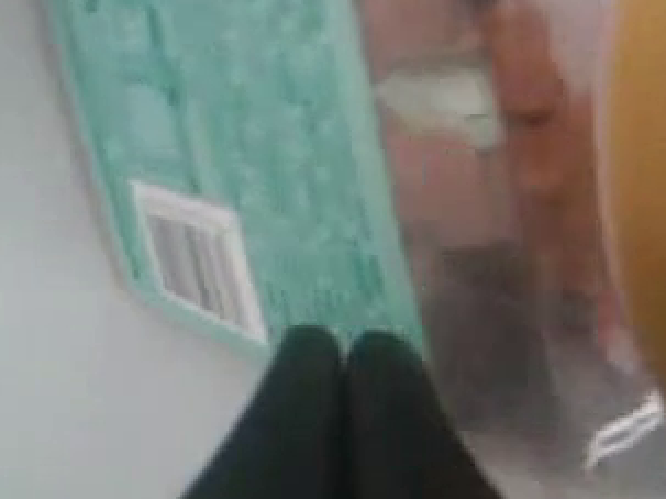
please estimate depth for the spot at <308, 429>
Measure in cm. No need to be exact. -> It's about 10 cm away.
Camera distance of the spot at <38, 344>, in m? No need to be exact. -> Around 0.21 m.
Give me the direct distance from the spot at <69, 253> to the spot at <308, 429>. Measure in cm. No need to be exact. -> Approximately 12 cm.
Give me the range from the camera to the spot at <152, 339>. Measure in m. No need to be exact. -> 0.22 m.
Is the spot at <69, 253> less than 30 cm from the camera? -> yep
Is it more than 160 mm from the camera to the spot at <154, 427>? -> yep
